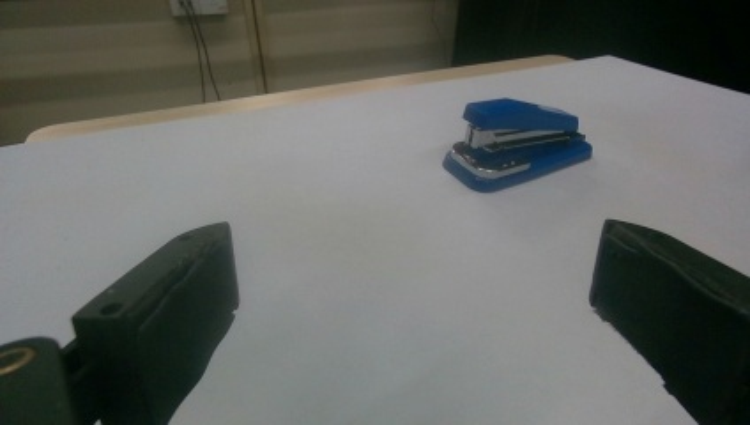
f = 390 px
I'm curious how wide the blue stapler near x=524, y=142 is. ~6.6 cm.
Tell me how long the blue stapler near x=524, y=142 is, end to end. ~11.6 cm.
Checking: how far is the blue stapler near x=524, y=142 from my camera right now? ~30.9 cm.
